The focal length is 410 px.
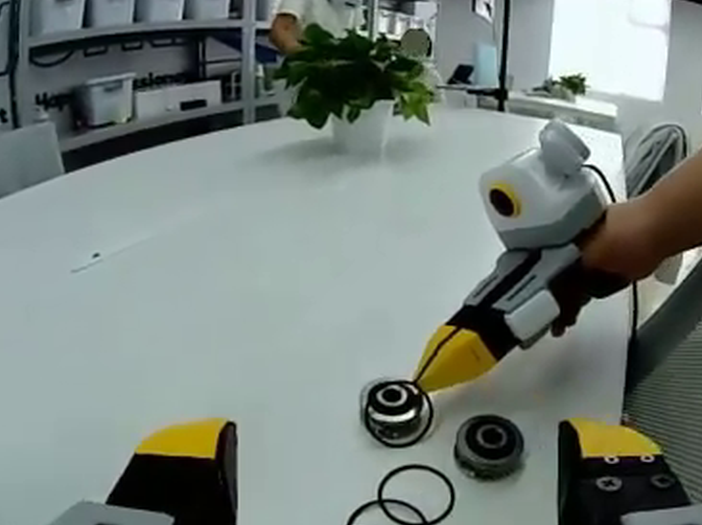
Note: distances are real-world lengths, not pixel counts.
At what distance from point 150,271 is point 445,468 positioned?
383mm

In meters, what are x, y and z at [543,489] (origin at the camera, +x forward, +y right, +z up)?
(0.198, 0.110, -0.141)

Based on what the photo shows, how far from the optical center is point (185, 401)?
273 millimetres

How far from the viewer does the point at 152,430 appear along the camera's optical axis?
0.805 ft

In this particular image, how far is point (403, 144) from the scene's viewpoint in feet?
3.35

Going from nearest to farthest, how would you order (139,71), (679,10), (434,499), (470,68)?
1. (434,499)
2. (470,68)
3. (139,71)
4. (679,10)

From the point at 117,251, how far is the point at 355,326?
35.2 centimetres

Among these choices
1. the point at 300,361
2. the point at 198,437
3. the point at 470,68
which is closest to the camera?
the point at 198,437

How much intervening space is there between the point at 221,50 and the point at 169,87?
691 mm

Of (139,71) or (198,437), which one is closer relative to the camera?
(198,437)

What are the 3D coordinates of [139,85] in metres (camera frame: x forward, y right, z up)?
(2.355, -1.520, 1.180)

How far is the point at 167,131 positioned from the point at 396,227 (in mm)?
2634

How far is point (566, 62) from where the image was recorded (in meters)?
4.37

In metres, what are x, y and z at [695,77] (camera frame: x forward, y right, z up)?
(3.366, 4.308, 2.359)

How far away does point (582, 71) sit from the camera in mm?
4289

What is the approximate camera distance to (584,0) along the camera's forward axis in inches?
153.95

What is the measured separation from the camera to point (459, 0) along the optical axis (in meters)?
4.74

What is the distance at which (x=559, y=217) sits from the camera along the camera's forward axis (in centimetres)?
23.4

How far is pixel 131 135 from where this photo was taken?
94.21 inches

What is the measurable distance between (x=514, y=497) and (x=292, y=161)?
0.79 meters

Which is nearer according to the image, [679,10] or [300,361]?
[300,361]

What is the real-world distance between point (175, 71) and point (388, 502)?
10.172 feet

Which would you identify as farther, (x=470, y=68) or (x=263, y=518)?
(x=470, y=68)
